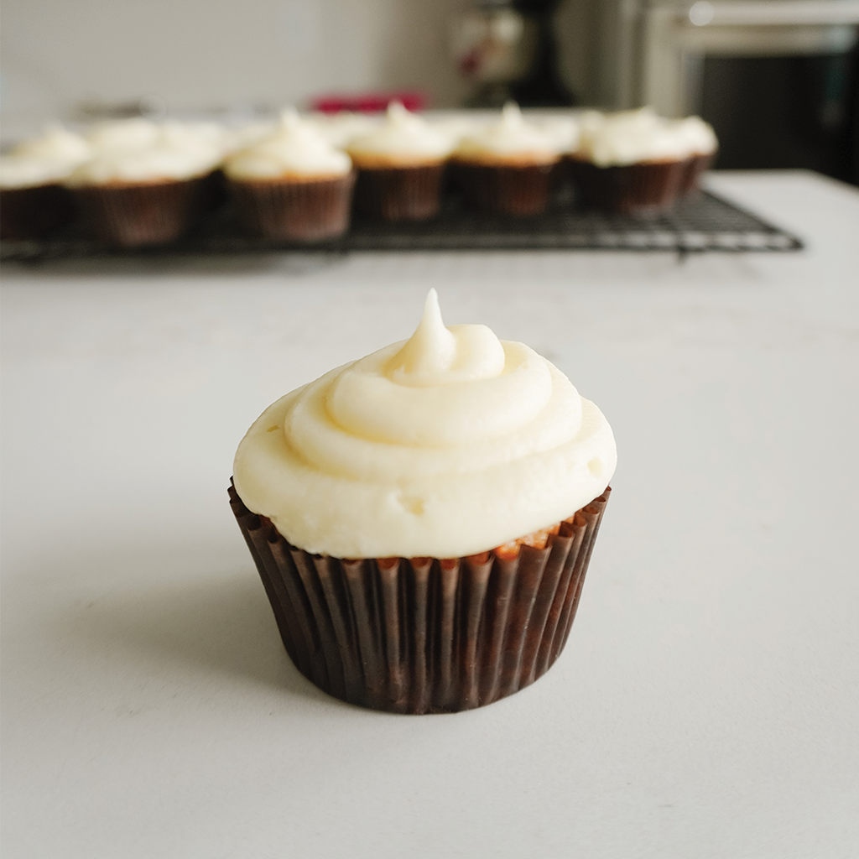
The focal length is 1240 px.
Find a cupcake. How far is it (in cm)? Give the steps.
Pixel: (426, 517)
Edge pixels: (340, 695), (508, 342)
Apparent size = √((508 - 340)² + (695 - 342)²) = 391 px
Actual size ≈ 7.1 cm
Distance from the camera = focal length × actual size / apparent size = 1240 × 7.1 / 391 = 22.5 cm
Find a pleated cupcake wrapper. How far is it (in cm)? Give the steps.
Pixel: (423, 615)
Edge pixels: (276, 617), (575, 612)
Apparent size = √((575 - 276)² + (617 - 612)²) = 299 px
Actual size ≈ 5.5 cm
Distance from the camera = focal length × actual size / apparent size = 1240 × 5.5 / 299 = 22.8 cm
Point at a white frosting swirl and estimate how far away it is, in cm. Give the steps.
Pixel: (427, 450)
Edge pixels: (234, 476), (607, 424)
Apparent size = √((607 - 234)² + (476 - 424)²) = 377 px
Actual size ≈ 6.7 cm
Distance from the camera = focal length × actual size / apparent size = 1240 × 6.7 / 377 = 22.0 cm
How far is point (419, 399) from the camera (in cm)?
22.3
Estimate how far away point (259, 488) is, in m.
0.227
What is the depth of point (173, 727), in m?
0.230
